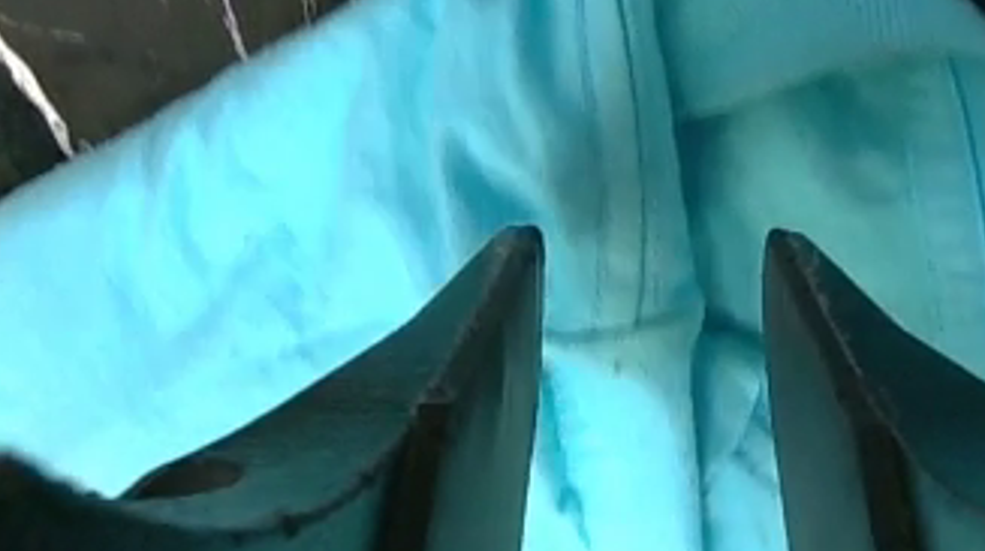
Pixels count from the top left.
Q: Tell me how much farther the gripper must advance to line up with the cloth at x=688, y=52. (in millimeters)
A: 19 mm.
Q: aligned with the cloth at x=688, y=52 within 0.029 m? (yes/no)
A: Yes.
